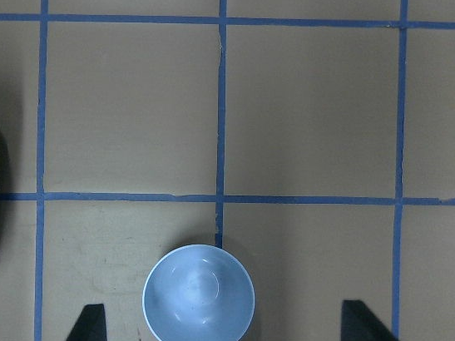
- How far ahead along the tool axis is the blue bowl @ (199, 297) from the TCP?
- 34.4 cm along the approach axis.
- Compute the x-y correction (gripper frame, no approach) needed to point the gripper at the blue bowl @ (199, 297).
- It's 0.4 cm left and 15.1 cm down in the gripper's frame.
